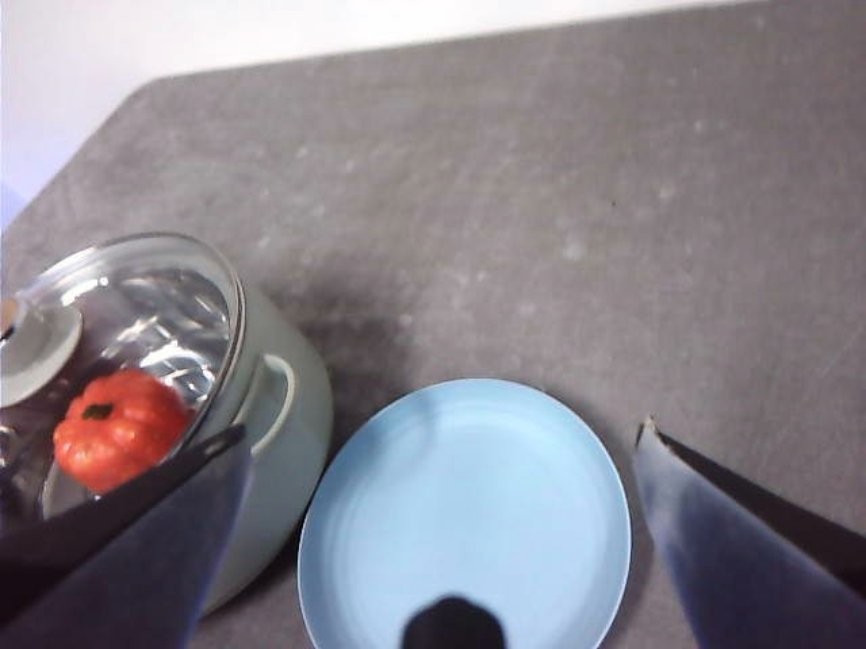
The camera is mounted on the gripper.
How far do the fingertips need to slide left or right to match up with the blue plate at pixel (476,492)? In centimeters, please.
That's 2.2 cm right.
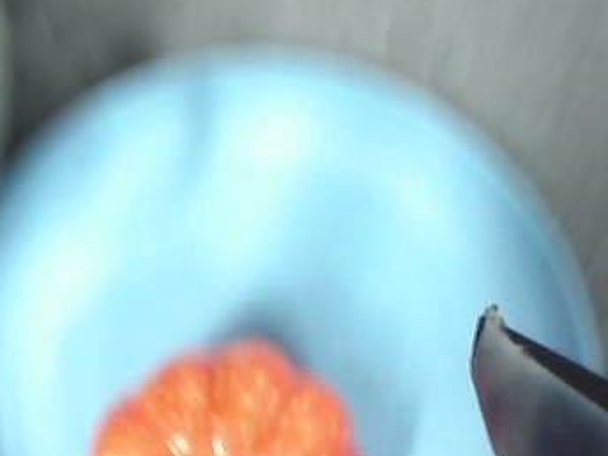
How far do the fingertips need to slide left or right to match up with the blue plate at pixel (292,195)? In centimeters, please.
That's 3.4 cm right.
